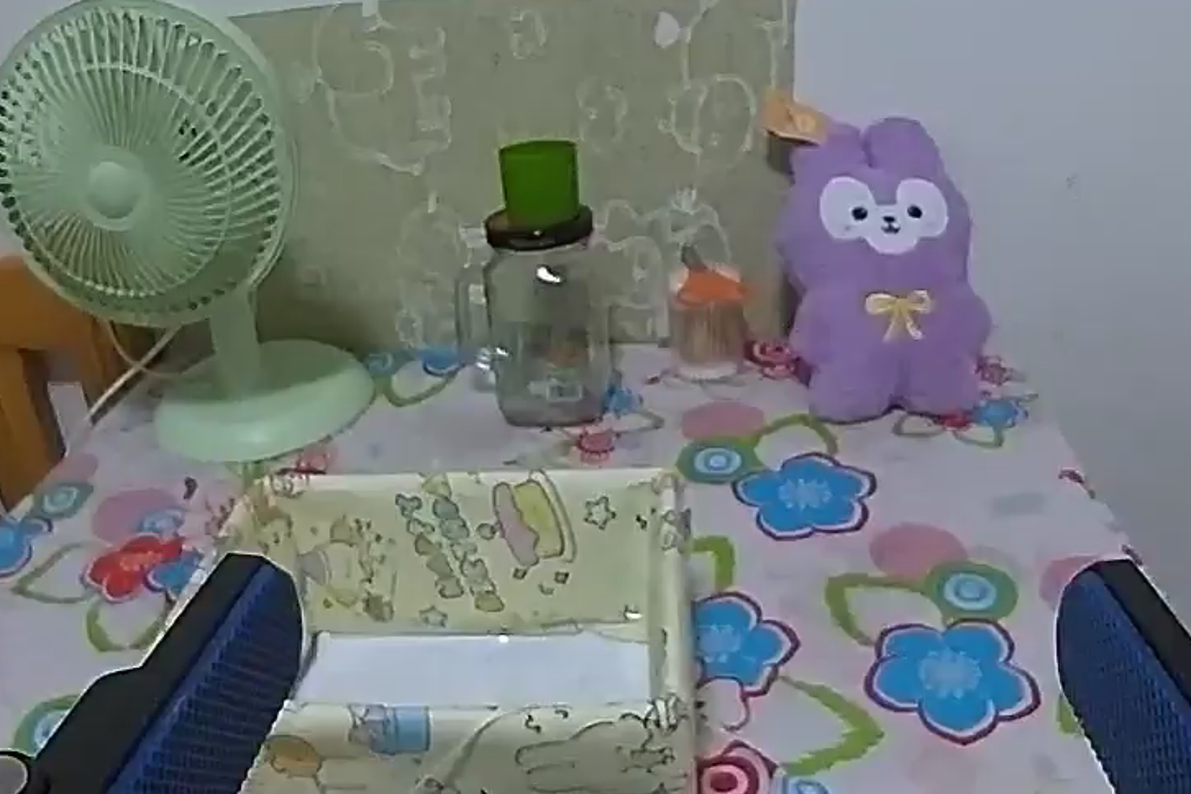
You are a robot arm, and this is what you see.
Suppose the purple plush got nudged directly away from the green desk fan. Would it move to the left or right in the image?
right

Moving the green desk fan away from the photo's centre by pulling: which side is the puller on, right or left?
left

